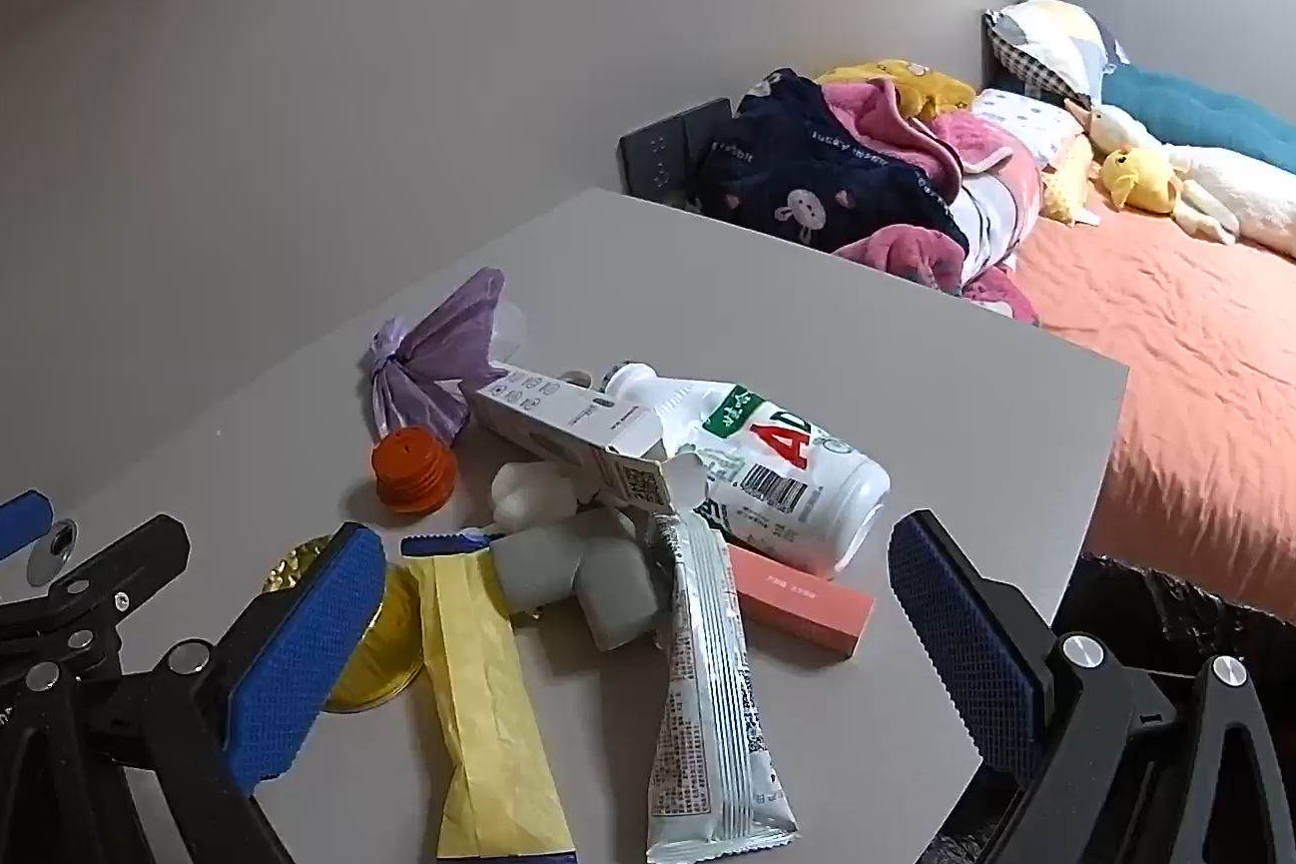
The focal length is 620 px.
If the gripper picked up the white carton at (548, 417), would it bring it closer to the camera or farther from the camera to place it at the yellow packet? closer
right or left: where does the white carton at (548, 417) have to go to get to the white plastic bottle? right
How do I get the orange cap at (415, 470) to the location of the yellow packet at (504, 826)? Answer in camera directions: left/right, up/down, forward/back. Report lengths in m. Round it. right by 0.06; down by 0.10; back by 0.12
which direction in depth does the white plastic bottle travel to get to the yellow packet: farther from the camera or closer to it? closer
To get the yellow packet to the white plastic bottle, which way does it have to go in the frame: down or up? up
Is the width of the white carton at (548, 417) small enough for fingers that open to 0.02 meters? Answer yes or no. No
